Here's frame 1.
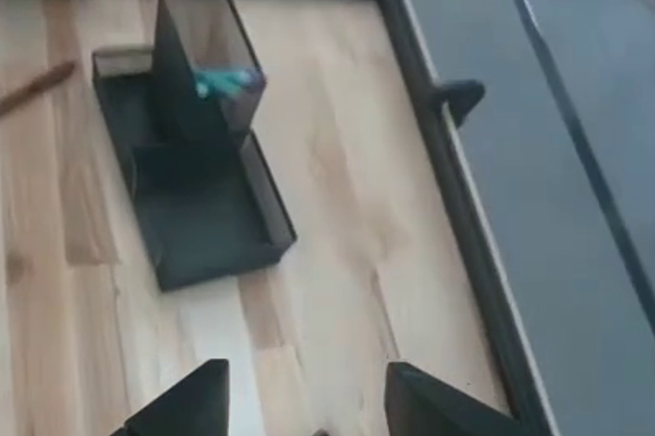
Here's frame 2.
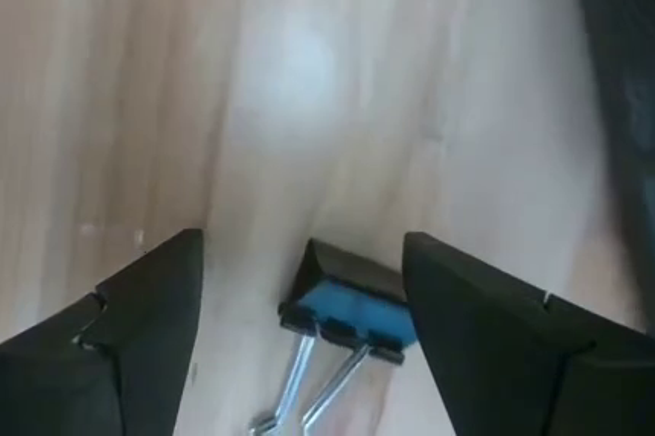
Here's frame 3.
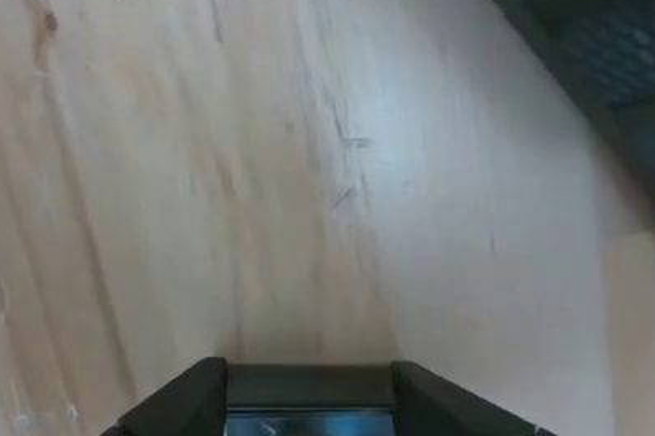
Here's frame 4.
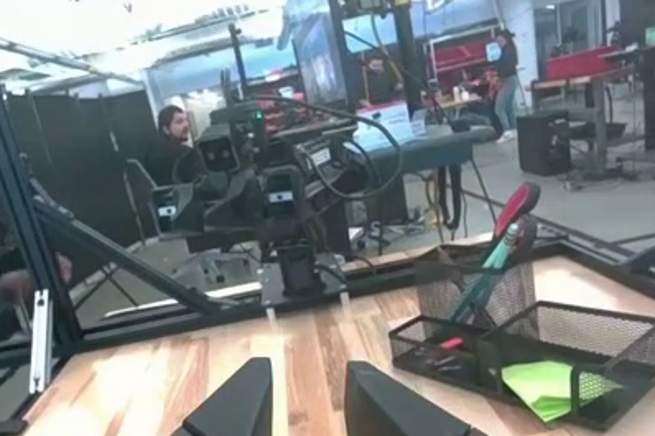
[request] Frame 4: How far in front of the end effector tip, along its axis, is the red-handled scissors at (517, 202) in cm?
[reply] Approx. 38.0 cm.
